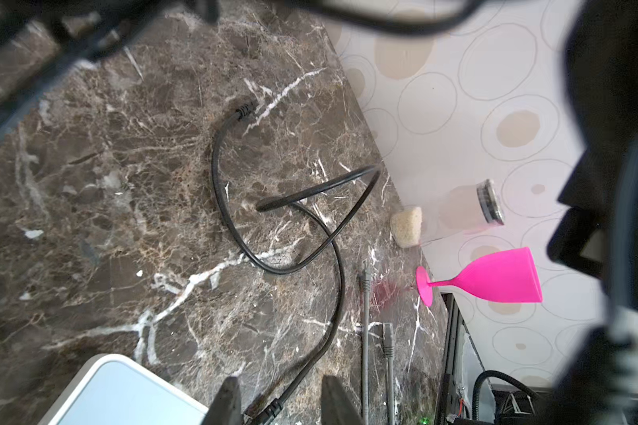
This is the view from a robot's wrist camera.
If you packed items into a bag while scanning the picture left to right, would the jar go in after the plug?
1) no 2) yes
2)
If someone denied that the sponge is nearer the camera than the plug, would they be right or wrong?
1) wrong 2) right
2)
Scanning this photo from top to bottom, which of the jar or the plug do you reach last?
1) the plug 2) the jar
1)
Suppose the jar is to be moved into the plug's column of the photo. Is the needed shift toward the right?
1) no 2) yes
1)
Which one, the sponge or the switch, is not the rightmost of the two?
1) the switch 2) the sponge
1)
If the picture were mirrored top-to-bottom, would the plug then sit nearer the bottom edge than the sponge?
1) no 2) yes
1)
